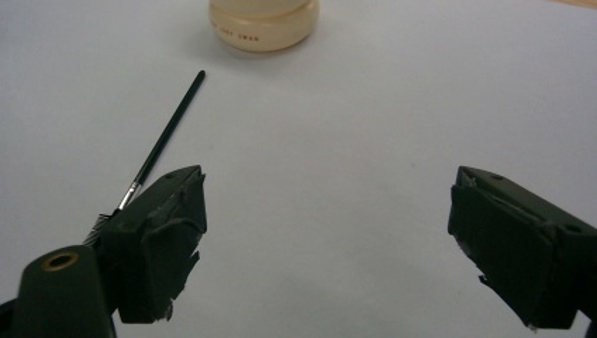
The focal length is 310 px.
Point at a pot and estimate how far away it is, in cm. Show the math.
Pixel: (262, 27)
Opposite edges: (213, 26), (314, 26)
Size in pixels = 314 - 213 = 101 px
Physical size ~ 8.9 cm
Distance from the camera = focal length * physical size / size in pixels = 310 * 8.9 / 101 = 27.3 cm
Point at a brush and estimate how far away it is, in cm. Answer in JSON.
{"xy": [165, 135], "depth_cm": 22.5}
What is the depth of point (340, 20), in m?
0.301
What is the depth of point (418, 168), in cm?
20.6
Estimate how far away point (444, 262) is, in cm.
17.2
